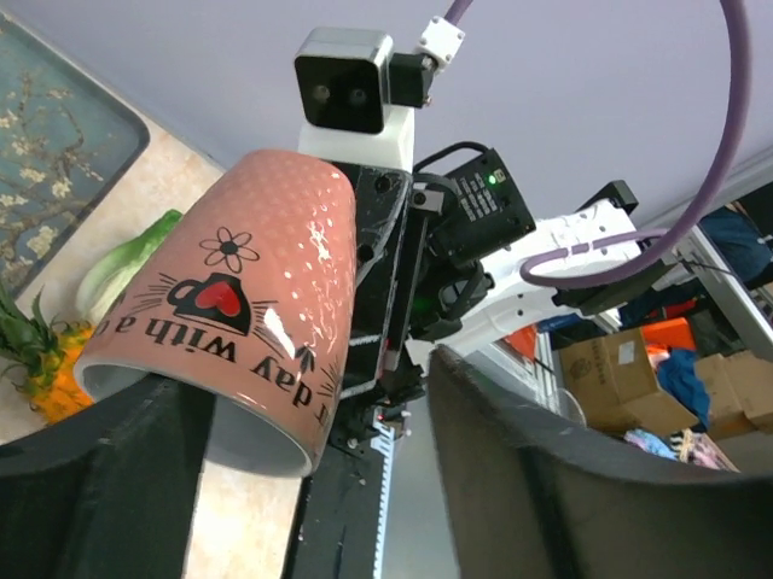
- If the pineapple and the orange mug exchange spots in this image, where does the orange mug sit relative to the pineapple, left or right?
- left
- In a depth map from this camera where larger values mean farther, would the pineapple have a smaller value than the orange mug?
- no
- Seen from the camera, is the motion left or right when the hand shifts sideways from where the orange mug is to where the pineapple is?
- left
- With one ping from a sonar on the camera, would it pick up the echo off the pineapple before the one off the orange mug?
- no
